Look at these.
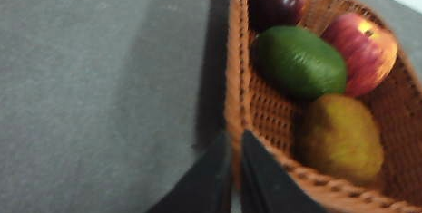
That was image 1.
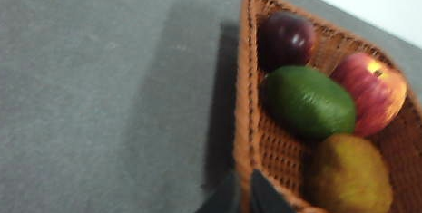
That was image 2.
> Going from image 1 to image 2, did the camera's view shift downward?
no
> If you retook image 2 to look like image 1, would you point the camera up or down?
down
